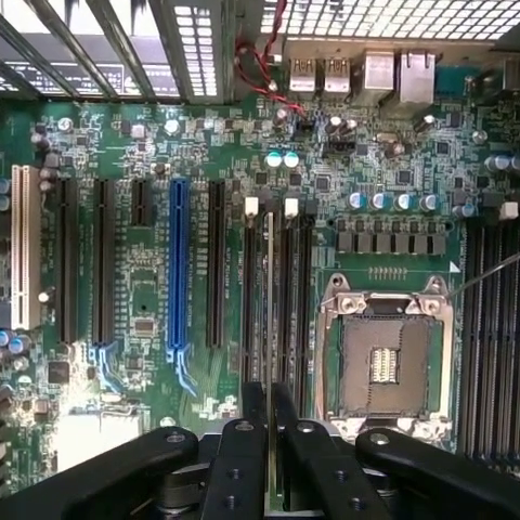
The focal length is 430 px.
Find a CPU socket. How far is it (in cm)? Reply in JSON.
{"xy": [386, 363], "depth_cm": 23.8}
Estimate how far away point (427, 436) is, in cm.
23.8
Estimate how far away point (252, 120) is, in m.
0.23
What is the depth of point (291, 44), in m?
0.20
